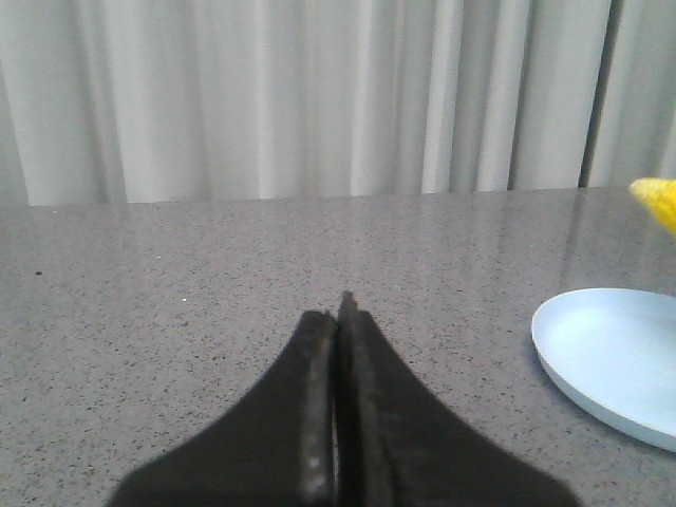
1. In this picture, how far from the camera is point <547, 452>, in millimeters? Leave out the unit.
313
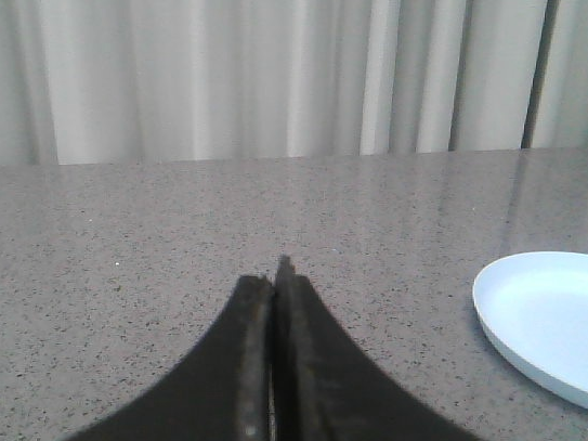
2. In this picture, how far from the camera is point <349, 433>, in millimeters? Leave out the unit.
65
